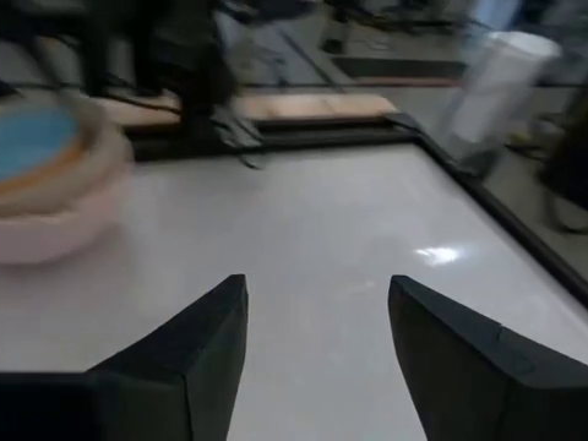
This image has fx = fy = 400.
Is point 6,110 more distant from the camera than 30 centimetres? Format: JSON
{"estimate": true}

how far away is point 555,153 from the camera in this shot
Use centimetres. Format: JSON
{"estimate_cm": 223.0}

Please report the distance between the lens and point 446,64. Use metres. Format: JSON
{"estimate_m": 3.790}

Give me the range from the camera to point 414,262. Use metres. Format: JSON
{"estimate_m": 0.467}

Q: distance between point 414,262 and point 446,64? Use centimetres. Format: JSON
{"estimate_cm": 387.2}

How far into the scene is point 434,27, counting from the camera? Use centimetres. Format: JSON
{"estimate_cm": 429.0}

